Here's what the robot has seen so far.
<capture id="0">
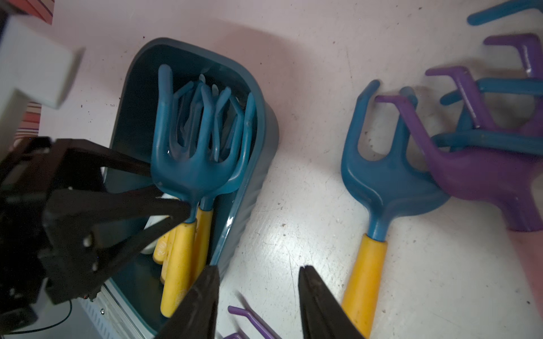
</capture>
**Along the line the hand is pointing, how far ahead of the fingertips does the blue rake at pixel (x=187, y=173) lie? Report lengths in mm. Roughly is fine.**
87

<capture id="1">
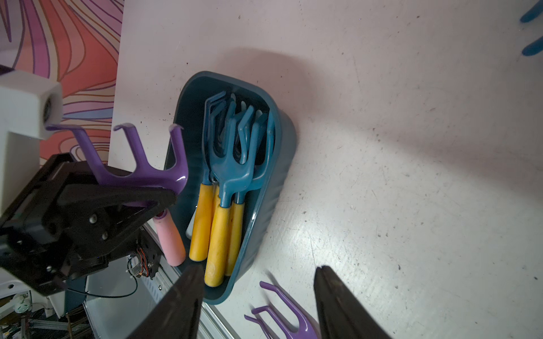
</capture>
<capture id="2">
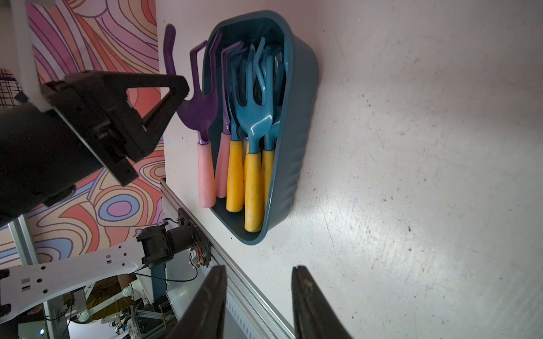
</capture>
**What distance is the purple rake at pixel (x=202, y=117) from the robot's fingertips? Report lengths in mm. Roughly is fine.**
199

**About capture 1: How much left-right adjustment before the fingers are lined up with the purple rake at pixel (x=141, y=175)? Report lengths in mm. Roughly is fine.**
left 116

